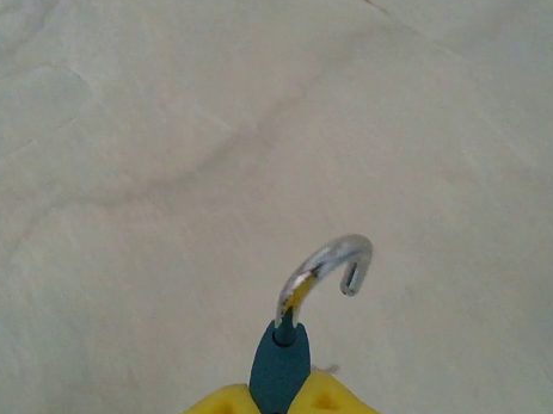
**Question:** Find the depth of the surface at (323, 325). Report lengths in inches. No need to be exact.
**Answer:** Somewhere near 8 inches.

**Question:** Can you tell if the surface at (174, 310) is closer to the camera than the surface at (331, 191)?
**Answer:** No.

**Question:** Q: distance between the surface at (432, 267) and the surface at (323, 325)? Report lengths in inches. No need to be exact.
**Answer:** It's about 2 inches.

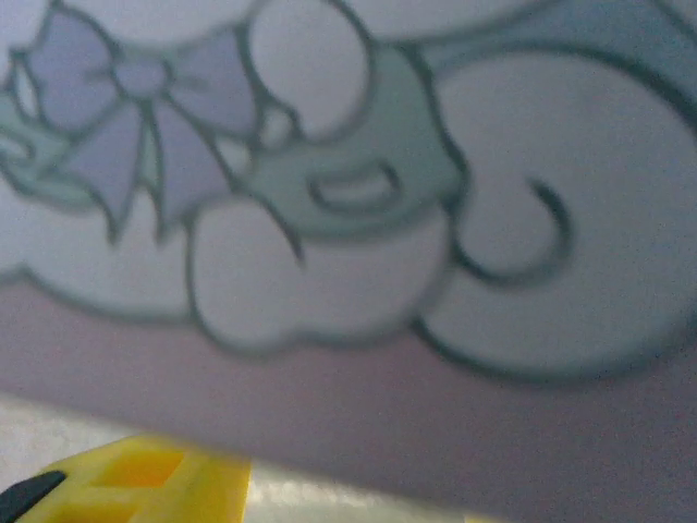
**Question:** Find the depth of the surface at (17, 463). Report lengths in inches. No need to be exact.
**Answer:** Somewhere near 5 inches.

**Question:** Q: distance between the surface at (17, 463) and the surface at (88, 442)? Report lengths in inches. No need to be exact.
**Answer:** It's about 1 inch.

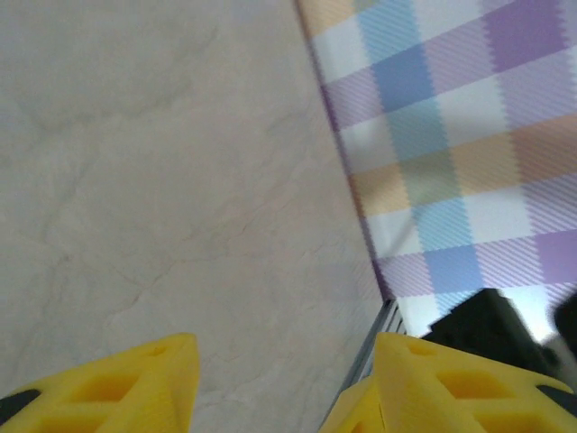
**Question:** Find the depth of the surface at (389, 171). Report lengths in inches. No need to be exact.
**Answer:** Somewhere near 26 inches.

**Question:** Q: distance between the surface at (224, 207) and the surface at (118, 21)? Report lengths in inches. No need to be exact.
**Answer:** It's about 7 inches.

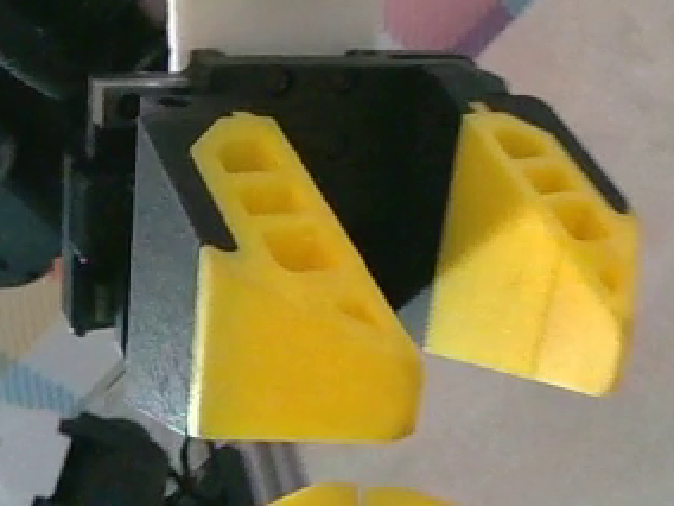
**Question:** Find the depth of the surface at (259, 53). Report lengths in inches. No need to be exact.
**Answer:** Somewhere near 8 inches.

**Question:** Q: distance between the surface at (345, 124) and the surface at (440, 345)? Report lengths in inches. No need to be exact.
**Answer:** It's about 2 inches.

